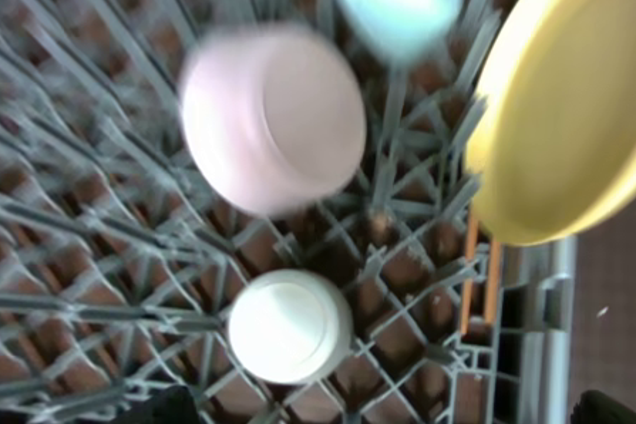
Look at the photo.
### Which side of the image has the yellow plate seen at column 596, row 74 in it, right or left?
Right.

### Would the yellow plate seen at column 596, row 74 get closer to the centre if the camera's view shifted right?
Yes.

